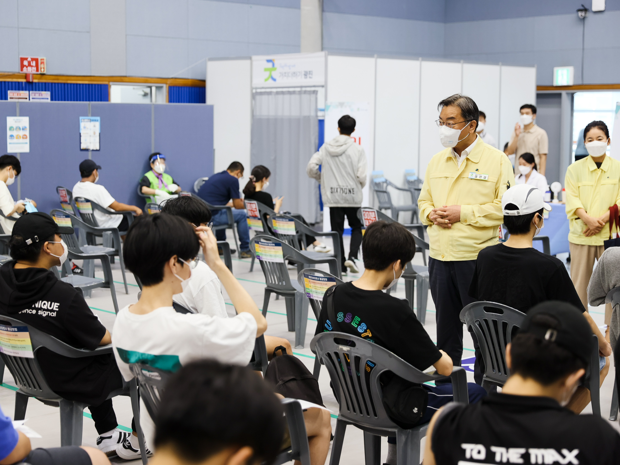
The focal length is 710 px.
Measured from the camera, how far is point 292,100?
10614 millimetres

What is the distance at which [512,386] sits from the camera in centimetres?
149

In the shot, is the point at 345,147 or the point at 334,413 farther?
the point at 345,147

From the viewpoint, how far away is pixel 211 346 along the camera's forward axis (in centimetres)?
206

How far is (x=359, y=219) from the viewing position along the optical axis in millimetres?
7343

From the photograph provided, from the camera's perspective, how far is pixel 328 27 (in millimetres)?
14095

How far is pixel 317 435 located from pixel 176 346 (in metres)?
0.72

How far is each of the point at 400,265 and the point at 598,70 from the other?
12.3 metres

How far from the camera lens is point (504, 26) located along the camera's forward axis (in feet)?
48.1

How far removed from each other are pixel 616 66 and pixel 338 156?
8.20 m

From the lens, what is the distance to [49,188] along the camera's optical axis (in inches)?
338

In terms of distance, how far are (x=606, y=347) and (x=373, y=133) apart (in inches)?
317

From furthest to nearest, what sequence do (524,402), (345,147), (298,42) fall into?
(298,42)
(345,147)
(524,402)

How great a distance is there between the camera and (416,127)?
11.3 m

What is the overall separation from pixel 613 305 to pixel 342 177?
4319 mm

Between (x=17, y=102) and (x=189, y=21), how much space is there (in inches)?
195

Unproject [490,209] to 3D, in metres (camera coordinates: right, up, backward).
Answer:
(0.92, 0.12, -3.63)

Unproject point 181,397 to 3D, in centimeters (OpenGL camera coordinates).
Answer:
(-19, -25, -107)

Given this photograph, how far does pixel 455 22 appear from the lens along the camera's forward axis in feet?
50.3

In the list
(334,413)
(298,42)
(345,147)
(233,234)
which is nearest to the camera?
(334,413)

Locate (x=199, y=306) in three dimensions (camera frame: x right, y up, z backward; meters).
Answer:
(-0.44, -0.30, -2.81)

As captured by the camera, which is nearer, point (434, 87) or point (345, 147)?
point (345, 147)

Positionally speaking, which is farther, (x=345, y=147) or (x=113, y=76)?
(x=113, y=76)
